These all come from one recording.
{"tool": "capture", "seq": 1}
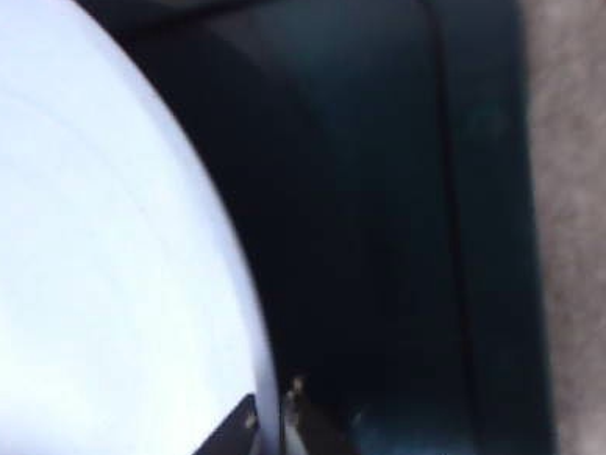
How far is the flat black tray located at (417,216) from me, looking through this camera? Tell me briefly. Looks like 12.6 centimetres.
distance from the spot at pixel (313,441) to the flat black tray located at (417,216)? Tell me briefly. Just about 4.4 centimetres.
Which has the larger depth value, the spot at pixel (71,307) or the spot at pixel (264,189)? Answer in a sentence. I'd go with the spot at pixel (71,307).
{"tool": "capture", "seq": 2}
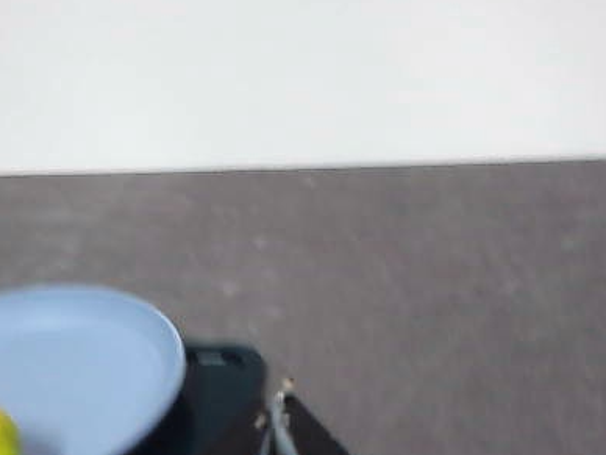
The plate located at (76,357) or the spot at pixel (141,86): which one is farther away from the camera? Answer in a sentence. I'd go with the spot at pixel (141,86).
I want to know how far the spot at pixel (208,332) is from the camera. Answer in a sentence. I'd estimate 47.7 centimetres.
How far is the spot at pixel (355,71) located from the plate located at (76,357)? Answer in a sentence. It comes to 43.0 centimetres.
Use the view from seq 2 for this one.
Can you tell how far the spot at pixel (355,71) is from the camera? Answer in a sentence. The depth is 72.9 centimetres.
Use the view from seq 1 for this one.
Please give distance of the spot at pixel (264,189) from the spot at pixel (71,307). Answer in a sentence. It's about 5.6 centimetres.
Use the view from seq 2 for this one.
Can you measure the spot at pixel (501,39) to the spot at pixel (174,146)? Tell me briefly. Somewhere around 35.1 centimetres.
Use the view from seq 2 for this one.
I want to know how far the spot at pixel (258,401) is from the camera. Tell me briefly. 40.2 centimetres, roughly.
